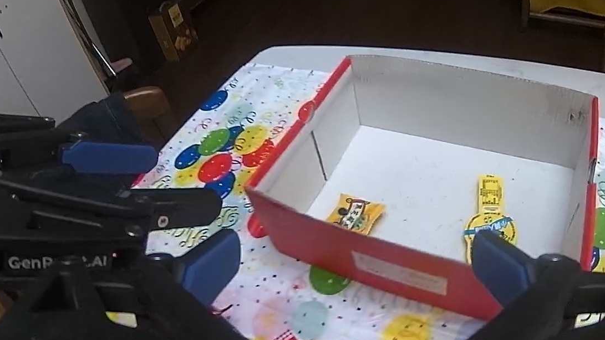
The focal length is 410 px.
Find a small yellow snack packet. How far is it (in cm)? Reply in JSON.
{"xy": [356, 215], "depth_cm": 40.6}
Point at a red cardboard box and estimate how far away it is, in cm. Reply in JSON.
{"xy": [405, 134], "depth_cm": 50.8}
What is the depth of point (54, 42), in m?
1.577
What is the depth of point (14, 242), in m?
0.084
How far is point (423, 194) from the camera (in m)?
0.440
